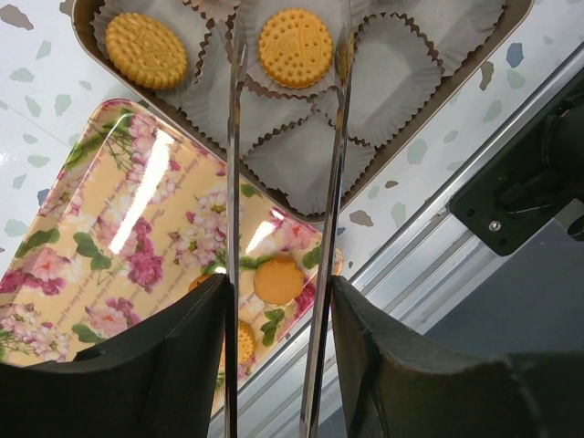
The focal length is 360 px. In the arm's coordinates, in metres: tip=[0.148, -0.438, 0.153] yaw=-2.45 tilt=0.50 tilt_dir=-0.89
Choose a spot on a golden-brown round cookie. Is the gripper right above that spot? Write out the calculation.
Golden-brown round cookie: at (144, 50)
Spot straight below the gripper: (282, 215)
Offset right in the image ≈ -0.081 m
Offset up in the image ≈ 0.097 m
Image right, in the arm's axes = (cos(yaw), sin(yaw)) = (cos(-2.45), sin(-2.45)) = (-0.770, -0.638)
Image up, in the arm's axes = (-sin(yaw), cos(yaw)) = (0.638, -0.770)
Move = offset right × image right + offset up × image up = -0.081 × (-0.770, -0.638) + 0.097 × (0.638, -0.770) = (0.124, -0.023) m
Target = tip + move = (0.148, -0.438) + (0.124, -0.023) = (0.272, -0.461) m
Length of the move = √(0.124² + (-0.023)²) = 0.126 m
Lined up (within 0.02 m)? 0.126 ≥ 0.02, so no
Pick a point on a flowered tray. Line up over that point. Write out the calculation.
Flowered tray: at (129, 227)
Spot straight below the gripper: (282, 215)
Offset right in the image ≈ -0.122 m
Offset up in the image ≈ -0.026 m
Image right, in the arm's axes = (cos(yaw), sin(yaw)) = (cos(-2.45), sin(-2.45)) = (-0.770, -0.638)
Image up, in the arm's axes = (-sin(yaw), cos(yaw)) = (0.638, -0.770)
Move = offset right × image right + offset up × image up = -0.122 × (-0.770, -0.638) + (-0.026) × (0.638, -0.770) = (0.077, 0.098) m
Target = tip + move = (0.148, -0.438) + (0.077, 0.098) = (0.225, -0.340) m
Length of the move = √(0.077² + 0.098²) = 0.125 m
Lined up before moving (within 0.02 m)? 0.125 ≥ 0.02, so no
